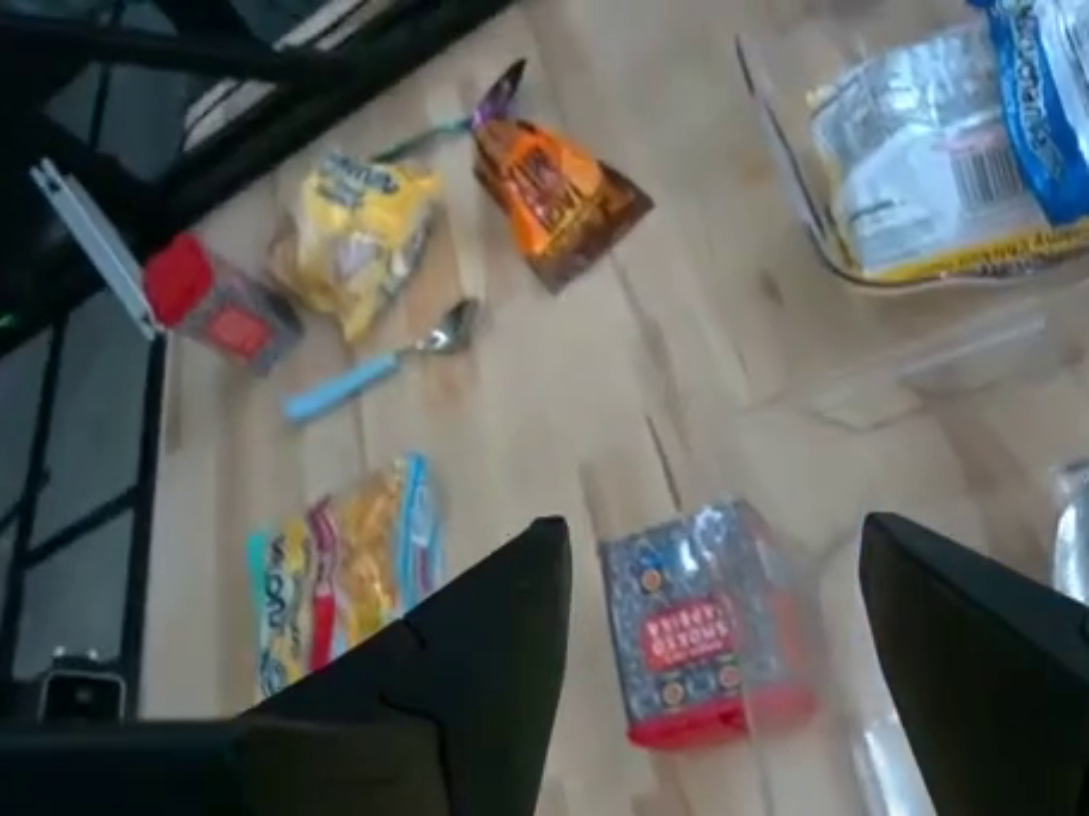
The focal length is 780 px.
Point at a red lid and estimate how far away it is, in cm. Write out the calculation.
Position in the image: (175, 273)
Endpoints: (149, 302), (206, 255)
Span in the image = sqrt((206 - 149)^2 + (302 - 255)^2) = 74 px
True span ≈ 4.8 cm
Depth = focal length * true span / span in the image = 780 * 4.8 / 74 = 50.6 cm
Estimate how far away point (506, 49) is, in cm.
57.7
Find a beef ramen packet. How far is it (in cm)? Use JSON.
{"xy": [570, 202], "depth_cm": 46.2}
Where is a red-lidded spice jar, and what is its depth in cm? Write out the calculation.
Position in the image: (214, 302)
Endpoints: (196, 339), (242, 272)
Span in the image = sqrt((242 - 196)^2 + (339 - 272)^2) = 81 px
True span ≈ 5.3 cm
Depth = focal length * true span / span in the image = 780 * 5.3 / 81 = 51.0 cm
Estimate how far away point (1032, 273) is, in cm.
32.8
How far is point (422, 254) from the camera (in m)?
0.519
